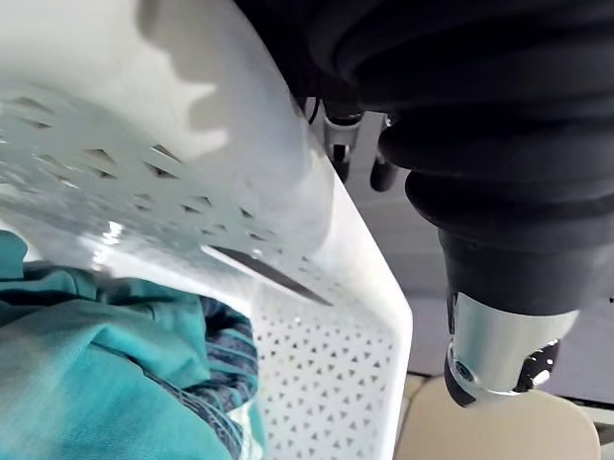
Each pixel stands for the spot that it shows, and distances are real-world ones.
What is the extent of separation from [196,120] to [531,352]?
0.349ft

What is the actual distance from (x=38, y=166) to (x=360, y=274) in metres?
0.128

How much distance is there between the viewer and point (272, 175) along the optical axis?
0.067 meters

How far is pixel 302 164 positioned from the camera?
72 millimetres

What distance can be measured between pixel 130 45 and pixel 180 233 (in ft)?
0.294

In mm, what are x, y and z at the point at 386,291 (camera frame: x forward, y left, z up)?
(196, -53, -41)

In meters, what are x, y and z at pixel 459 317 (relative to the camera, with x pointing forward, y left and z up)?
(0.089, -0.046, -0.027)

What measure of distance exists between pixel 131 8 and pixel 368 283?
0.150 meters

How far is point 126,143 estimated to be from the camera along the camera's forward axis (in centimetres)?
6.0

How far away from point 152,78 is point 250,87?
0.016 meters

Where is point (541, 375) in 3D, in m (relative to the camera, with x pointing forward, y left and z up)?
(0.092, -0.075, -0.047)

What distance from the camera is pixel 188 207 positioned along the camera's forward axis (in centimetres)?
8.8

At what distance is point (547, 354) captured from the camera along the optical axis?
0.086 meters

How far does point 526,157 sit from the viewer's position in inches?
1.80

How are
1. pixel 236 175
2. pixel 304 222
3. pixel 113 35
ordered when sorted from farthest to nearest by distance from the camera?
pixel 304 222, pixel 236 175, pixel 113 35

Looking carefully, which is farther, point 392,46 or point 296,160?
point 296,160

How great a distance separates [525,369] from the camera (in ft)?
0.299

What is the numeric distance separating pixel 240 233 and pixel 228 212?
19mm

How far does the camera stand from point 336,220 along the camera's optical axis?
101mm

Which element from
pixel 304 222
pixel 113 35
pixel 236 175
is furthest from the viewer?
pixel 304 222

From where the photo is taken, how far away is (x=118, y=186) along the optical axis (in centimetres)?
8.2

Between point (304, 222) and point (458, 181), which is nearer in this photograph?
point (458, 181)

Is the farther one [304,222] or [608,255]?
[304,222]
